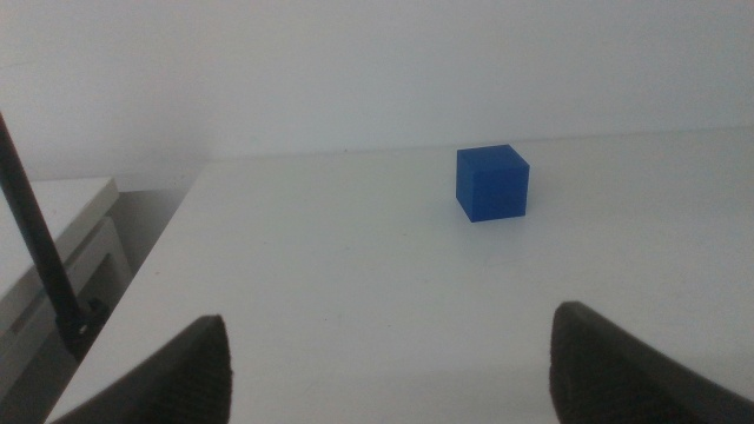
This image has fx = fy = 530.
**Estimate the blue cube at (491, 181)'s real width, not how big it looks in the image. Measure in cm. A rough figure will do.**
6 cm

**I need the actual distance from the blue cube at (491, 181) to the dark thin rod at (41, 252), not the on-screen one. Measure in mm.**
386 mm

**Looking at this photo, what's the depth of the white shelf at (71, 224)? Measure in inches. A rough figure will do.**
21 in

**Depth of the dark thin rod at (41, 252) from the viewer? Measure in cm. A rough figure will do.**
45 cm

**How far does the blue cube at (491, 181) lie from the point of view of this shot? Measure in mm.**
465 mm

